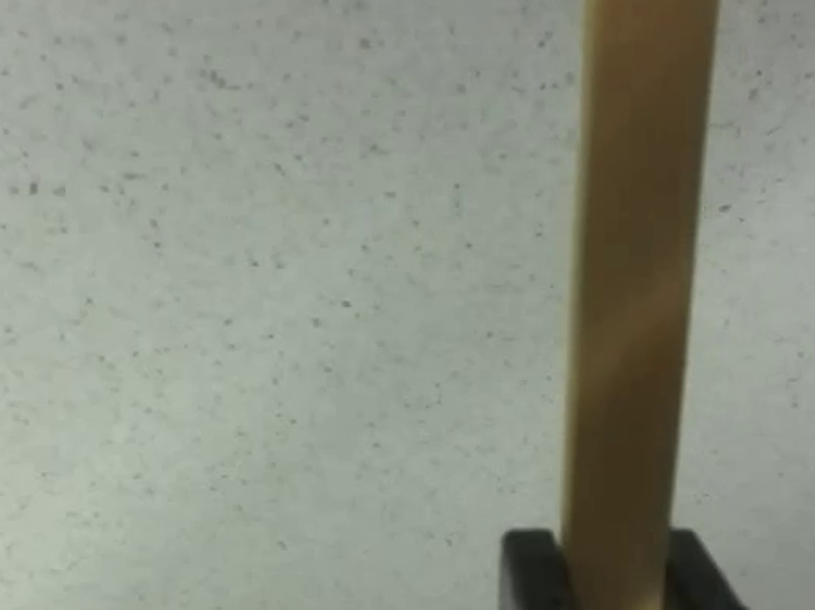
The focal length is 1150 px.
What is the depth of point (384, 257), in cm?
30.7
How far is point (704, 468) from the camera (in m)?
0.407
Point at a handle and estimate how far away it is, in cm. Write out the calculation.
Position in the image: (639, 240)
Edges: (570, 318), (689, 323)
Apparent span = √((689 - 570)² + (323 - 318)²) = 119 px
Real span ≈ 1.4 cm
Depth = focal length × real span / apparent span = 1150 × 1.4 / 119 = 13.5 cm
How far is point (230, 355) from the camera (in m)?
0.323
